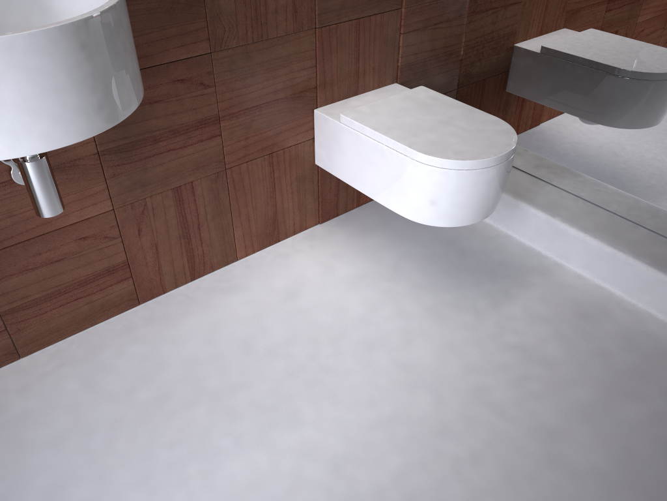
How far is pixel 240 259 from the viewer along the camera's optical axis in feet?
5.82

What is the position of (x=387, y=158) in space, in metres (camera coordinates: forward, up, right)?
(1.49, 0.24, 0.14)

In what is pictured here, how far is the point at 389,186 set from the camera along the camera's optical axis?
5.03ft

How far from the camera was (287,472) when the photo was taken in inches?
47.4

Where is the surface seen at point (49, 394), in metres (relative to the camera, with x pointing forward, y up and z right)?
(1.36, -0.34, -0.67)

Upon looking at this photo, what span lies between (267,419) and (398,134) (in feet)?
2.52

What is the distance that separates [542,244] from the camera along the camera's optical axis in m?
1.80

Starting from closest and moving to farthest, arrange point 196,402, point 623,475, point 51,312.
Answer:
1. point 623,475
2. point 196,402
3. point 51,312

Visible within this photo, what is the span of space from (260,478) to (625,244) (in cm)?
117

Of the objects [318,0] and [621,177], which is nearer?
[318,0]

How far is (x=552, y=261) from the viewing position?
177 centimetres

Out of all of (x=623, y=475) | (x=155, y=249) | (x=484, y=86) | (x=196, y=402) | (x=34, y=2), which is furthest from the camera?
(x=484, y=86)

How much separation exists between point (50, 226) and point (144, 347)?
0.38 meters

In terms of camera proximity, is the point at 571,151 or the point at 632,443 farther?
the point at 571,151

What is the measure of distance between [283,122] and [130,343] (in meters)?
0.72

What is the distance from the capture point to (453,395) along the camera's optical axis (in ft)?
4.47

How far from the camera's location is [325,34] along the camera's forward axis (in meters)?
1.57

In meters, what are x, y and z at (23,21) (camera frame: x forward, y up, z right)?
(1.03, 0.41, -0.56)

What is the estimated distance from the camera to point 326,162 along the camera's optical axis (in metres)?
1.72

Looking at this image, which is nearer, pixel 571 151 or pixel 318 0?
pixel 318 0

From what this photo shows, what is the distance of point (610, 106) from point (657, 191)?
0.27 metres

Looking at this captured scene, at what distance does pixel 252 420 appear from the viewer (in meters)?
1.31

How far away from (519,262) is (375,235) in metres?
0.45
